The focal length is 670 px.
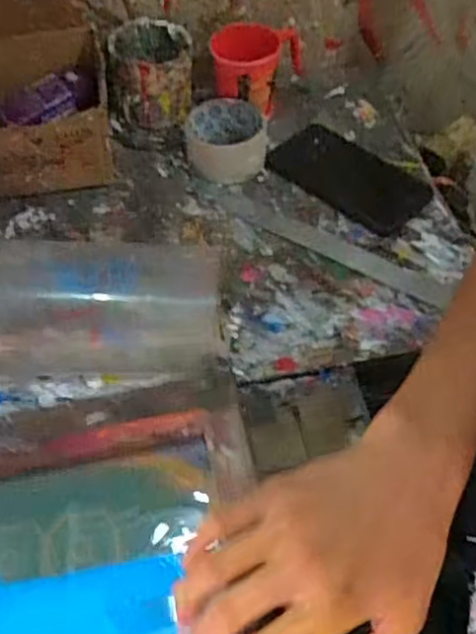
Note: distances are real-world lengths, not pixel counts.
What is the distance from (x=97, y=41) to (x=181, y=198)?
212mm

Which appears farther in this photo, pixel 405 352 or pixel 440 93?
pixel 440 93

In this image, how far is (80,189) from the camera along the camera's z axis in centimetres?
67.7

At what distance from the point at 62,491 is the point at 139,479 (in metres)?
0.055

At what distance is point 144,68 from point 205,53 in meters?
0.133

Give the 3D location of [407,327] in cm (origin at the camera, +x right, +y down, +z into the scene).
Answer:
(14.3, 0.9, 57.7)

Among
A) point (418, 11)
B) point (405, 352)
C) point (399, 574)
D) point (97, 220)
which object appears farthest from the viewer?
point (418, 11)

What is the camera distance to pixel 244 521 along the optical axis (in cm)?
35.0

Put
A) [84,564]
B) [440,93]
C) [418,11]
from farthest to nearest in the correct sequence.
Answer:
[440,93] > [418,11] > [84,564]

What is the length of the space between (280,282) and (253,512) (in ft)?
0.960

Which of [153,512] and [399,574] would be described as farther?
[153,512]

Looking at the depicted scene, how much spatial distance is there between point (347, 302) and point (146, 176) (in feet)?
0.829

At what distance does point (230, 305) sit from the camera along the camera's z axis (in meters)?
0.597

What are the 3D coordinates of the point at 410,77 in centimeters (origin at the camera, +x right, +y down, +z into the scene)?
(20.0, -27.9, 80.1)

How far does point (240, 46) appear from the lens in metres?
0.672

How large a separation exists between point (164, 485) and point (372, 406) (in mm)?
187

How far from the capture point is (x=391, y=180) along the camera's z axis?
67.3cm

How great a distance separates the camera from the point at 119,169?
2.231ft

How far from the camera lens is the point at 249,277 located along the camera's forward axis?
61.5cm

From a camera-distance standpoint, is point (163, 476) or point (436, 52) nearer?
point (163, 476)

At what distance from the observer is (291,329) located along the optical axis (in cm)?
58.0

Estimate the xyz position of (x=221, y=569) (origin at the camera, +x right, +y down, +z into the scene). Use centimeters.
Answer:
(-0.9, 13.0, 34.2)

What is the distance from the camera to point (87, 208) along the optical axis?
26.30 inches
